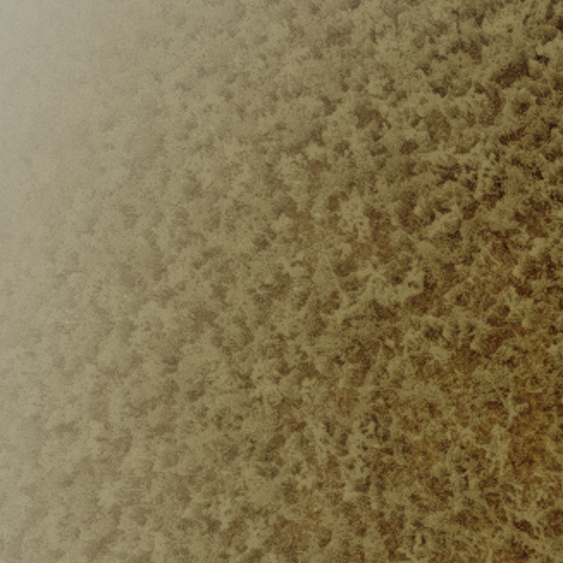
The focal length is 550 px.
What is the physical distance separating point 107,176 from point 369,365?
7.97m

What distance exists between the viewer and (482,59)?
26.7ft

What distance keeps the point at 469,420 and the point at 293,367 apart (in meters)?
2.83

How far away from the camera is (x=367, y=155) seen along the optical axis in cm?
889

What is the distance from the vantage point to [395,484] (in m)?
7.27

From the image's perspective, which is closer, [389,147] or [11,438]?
[389,147]

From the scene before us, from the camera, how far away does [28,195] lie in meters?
15.3

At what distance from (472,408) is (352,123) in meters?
4.85

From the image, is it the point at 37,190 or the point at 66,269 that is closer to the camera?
the point at 66,269

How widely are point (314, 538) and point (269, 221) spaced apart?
4782 mm

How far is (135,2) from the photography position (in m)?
14.7

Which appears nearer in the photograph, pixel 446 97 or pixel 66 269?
pixel 446 97

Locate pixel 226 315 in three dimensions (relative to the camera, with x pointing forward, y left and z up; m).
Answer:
(9.52, 0.95, -0.56)

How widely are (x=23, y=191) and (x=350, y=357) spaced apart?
37.7 feet

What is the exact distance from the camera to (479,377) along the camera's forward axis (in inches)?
256

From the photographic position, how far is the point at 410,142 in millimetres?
8697

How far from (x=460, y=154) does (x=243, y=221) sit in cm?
398

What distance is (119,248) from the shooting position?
11.4 meters

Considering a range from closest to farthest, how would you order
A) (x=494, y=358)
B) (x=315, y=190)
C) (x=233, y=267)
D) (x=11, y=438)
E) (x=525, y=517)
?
(x=525, y=517) → (x=494, y=358) → (x=315, y=190) → (x=233, y=267) → (x=11, y=438)

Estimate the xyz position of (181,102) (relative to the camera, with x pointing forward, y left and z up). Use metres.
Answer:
(12.35, 2.30, 4.15)

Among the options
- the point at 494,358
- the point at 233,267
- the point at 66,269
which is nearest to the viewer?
the point at 494,358

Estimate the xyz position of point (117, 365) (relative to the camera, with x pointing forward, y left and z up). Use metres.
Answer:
(10.93, 3.23, -1.62)

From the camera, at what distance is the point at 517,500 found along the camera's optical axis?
6.11 metres
